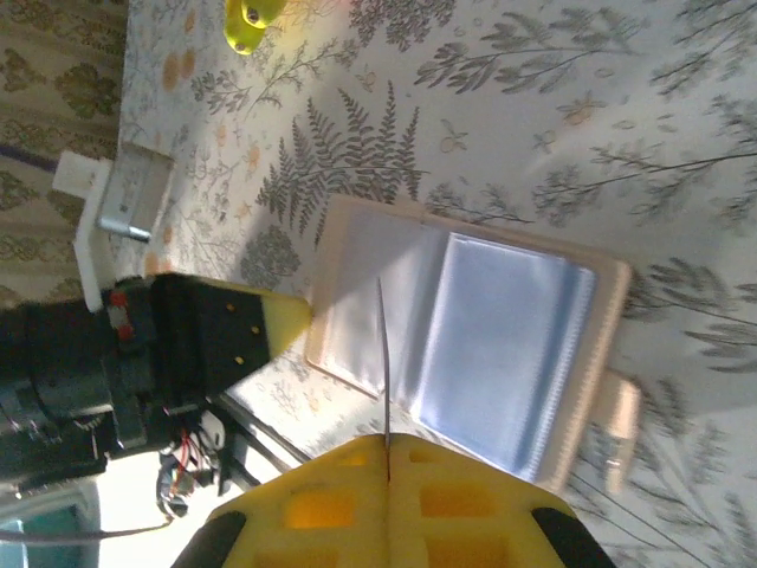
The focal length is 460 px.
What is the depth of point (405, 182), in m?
0.249
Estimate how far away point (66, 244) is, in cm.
61.9
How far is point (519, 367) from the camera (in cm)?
19.4
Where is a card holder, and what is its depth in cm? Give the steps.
Position in the image: (503, 316)
Endpoints: (452, 441), (506, 229)
Span in pixels = √((506 - 452)² + (441 - 229)²) = 219 px
Real span ≈ 10.4 cm
Depth = focal length · real span / span in pixels = 460 · 10.4 / 219 = 21.8 cm
